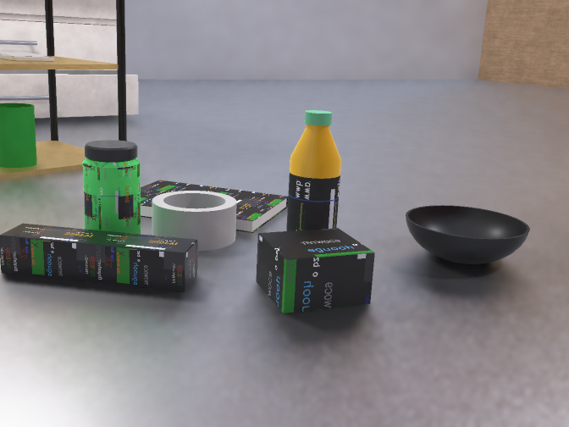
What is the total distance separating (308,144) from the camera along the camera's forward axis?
0.71 m

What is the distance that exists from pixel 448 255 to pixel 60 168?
705mm

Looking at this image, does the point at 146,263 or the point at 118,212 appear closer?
the point at 146,263

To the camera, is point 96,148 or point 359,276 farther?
point 96,148

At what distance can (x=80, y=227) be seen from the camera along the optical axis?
838 mm

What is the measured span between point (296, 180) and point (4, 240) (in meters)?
0.31

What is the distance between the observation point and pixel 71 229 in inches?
27.31

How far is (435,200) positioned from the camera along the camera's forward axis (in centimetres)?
107.5

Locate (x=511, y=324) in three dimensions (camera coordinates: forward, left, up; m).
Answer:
(0.613, -0.213, -0.104)

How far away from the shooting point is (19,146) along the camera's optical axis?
43.64 inches

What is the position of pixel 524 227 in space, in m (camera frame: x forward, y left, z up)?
(0.786, -0.289, -0.017)

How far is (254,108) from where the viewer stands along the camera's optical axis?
2.22 m

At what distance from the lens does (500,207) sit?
1.05 m

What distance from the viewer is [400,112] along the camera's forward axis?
234.4cm

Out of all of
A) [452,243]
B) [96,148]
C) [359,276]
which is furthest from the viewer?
[452,243]

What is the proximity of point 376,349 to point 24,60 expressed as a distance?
2.814ft

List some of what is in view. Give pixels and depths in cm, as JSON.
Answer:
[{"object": "phone", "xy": [20, 56], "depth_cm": 111.6}, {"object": "bottle", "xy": [314, 176], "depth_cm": 71.2}, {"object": "box", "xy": [99, 257], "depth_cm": 65.2}]

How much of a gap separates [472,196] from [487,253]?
1.316 ft
